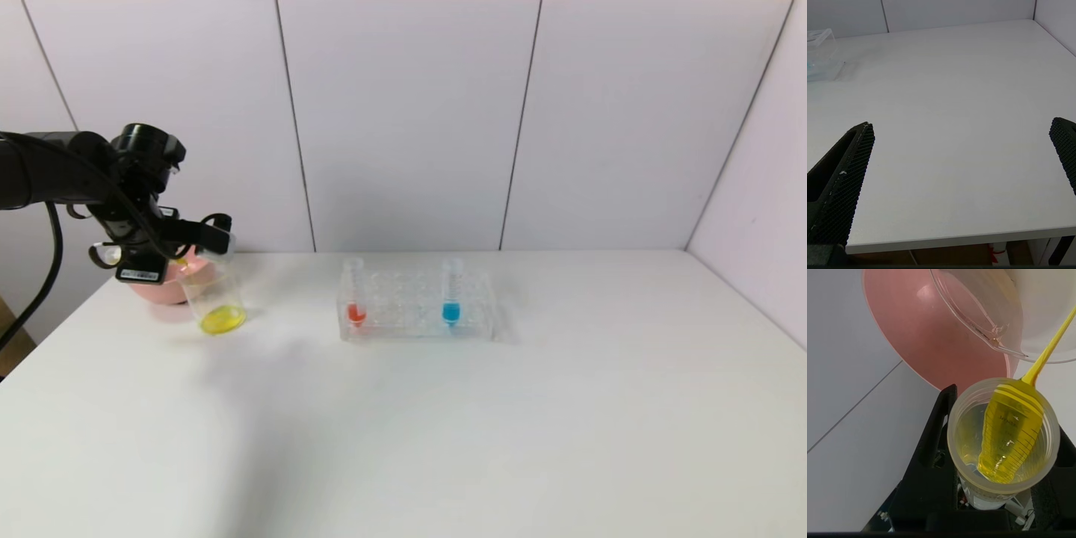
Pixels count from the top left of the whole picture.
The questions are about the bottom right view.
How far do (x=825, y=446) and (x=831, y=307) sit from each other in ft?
0.660

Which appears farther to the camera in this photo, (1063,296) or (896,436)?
(896,436)

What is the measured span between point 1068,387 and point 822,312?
0.898 feet

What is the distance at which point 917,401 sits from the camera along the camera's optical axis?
529 mm

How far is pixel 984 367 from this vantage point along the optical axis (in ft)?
0.804

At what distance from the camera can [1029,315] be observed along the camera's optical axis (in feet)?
0.716

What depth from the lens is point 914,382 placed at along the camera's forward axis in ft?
1.586

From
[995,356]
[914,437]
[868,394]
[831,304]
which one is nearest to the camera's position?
[995,356]

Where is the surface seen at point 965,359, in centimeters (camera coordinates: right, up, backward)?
(2.7, 4.8, -26.1)

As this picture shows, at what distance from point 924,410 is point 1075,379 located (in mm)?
384

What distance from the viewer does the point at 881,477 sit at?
0.557 m

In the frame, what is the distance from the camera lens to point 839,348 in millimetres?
306

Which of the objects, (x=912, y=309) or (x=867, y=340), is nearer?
(x=912, y=309)

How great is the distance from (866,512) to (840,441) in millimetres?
262

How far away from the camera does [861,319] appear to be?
1.013 feet

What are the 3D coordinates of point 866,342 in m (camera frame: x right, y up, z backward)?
(-0.100, 0.082, -0.335)

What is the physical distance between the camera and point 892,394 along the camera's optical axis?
442mm
